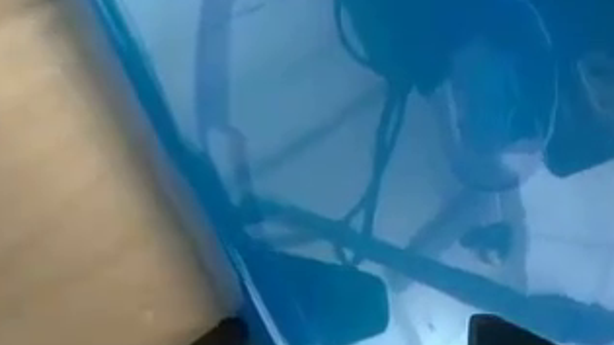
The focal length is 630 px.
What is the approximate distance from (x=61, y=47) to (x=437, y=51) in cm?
7.5

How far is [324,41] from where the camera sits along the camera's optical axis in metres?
0.118

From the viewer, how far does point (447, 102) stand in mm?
137

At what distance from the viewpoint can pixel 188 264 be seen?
11.0 centimetres

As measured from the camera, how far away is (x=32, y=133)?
0.093 m

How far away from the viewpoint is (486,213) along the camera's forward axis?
5.80 inches

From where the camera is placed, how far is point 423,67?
0.435ft

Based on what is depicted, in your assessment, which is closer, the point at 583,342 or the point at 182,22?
the point at 182,22

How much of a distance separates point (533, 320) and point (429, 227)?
0.156 feet

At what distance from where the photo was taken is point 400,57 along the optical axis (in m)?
0.129

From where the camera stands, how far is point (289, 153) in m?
0.115

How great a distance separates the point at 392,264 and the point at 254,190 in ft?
0.123

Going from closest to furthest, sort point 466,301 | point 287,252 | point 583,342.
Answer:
point 287,252 < point 466,301 < point 583,342

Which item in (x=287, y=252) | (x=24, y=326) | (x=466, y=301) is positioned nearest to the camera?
(x=24, y=326)

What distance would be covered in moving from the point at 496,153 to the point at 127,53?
88mm

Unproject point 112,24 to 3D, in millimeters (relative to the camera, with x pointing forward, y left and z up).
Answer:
(96, 29, 22)

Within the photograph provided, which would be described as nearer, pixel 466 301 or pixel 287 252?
pixel 287 252

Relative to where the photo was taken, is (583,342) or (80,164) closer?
(80,164)

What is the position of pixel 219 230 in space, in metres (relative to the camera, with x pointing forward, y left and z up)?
(0.108, 0.015, -0.010)

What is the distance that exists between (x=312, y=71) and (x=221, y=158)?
0.024 m

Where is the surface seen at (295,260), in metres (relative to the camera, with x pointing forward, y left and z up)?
(0.117, 0.002, -0.017)

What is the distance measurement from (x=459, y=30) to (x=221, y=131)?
6.0cm

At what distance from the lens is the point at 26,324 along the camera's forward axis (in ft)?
0.305
